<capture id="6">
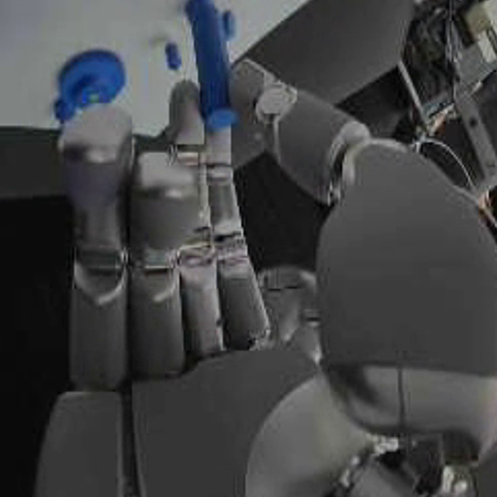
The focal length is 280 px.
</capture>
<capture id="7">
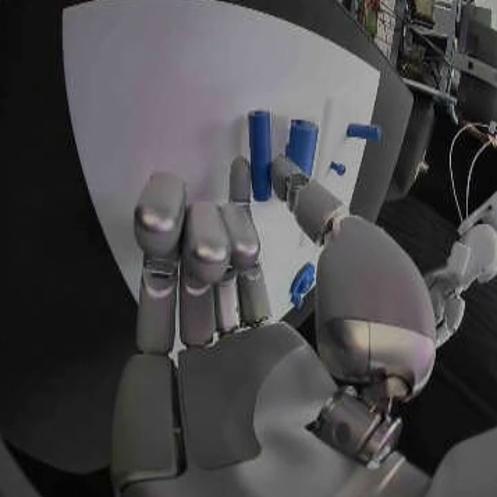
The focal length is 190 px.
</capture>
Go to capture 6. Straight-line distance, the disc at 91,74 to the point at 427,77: 1.41 metres.
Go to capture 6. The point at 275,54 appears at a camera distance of 0.32 metres.
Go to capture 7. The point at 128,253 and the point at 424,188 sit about 3.43 metres from each other.
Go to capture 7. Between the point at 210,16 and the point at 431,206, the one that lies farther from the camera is the point at 431,206.
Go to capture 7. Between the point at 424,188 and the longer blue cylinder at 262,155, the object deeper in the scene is the point at 424,188.
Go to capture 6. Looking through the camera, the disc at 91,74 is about 0.19 metres away.
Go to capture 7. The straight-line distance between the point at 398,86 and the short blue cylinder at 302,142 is 0.41 metres.
